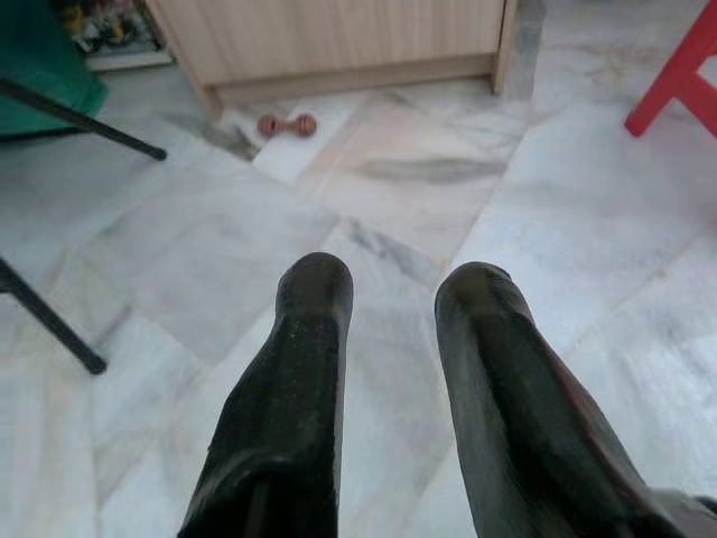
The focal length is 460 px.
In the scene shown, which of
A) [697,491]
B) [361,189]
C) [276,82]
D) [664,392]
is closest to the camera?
[697,491]

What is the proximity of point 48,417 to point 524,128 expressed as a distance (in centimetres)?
91.3

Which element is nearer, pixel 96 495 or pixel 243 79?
pixel 96 495

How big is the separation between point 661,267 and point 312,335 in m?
0.743

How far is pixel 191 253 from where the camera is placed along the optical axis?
2.586 feet

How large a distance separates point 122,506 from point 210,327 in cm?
25.9

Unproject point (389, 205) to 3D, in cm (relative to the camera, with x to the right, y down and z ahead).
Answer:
(4.7, -10.8, 78.2)

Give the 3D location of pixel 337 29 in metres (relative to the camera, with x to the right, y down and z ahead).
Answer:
(-0.040, -0.405, 0.770)

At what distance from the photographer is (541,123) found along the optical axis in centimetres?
83.3

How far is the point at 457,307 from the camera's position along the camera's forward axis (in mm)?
87

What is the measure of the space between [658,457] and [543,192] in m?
0.420

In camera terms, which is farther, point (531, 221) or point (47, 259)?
point (47, 259)

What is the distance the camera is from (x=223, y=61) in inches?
32.50

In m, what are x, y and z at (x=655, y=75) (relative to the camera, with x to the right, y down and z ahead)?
(0.554, -0.364, 0.855)

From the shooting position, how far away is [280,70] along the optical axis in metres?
0.840

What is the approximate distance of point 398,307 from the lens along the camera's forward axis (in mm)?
681

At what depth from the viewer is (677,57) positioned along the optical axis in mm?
692

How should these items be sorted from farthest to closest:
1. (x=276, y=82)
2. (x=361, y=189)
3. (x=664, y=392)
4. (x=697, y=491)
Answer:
(x=276, y=82), (x=361, y=189), (x=664, y=392), (x=697, y=491)

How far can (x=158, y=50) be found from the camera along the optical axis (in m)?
1.041

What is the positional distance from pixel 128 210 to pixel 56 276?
0.551ft

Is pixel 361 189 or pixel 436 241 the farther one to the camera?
pixel 361 189

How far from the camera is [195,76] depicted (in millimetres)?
854

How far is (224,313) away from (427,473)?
383 mm
